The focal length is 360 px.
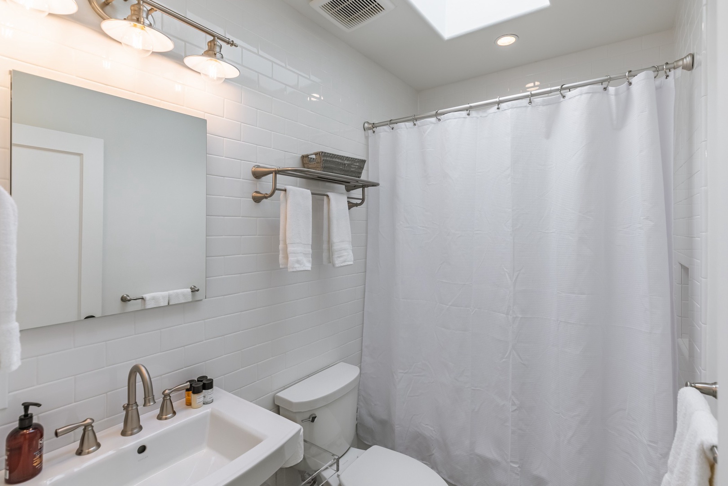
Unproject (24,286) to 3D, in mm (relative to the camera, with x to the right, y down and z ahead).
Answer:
(-915, 117, 974)

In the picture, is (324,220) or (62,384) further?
(324,220)

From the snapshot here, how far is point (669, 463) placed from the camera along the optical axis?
0.82 m

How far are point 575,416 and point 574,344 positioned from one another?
32 cm

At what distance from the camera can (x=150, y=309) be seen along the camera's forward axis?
1.26 m

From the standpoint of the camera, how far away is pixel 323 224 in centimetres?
190

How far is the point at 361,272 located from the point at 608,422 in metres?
1.42

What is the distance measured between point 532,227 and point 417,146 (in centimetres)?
79

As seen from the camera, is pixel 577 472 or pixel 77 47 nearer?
pixel 77 47

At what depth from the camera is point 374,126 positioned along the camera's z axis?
223 cm

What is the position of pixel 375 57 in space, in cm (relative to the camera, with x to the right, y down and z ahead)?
(7, -113, 221)

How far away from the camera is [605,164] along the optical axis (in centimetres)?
160

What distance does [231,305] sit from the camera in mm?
1509

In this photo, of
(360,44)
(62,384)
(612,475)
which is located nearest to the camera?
(62,384)

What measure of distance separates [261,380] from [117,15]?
145cm

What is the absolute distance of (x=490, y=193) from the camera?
6.16 feet

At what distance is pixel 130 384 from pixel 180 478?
34 centimetres

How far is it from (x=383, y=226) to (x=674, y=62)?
151cm

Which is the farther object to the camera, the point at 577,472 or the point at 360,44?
the point at 360,44

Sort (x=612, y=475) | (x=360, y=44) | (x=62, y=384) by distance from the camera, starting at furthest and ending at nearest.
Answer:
(x=360, y=44)
(x=612, y=475)
(x=62, y=384)

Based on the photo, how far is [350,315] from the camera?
219 centimetres

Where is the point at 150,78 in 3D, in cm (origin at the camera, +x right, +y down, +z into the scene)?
(-73, -56, 124)

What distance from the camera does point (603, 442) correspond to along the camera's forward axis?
1609 mm
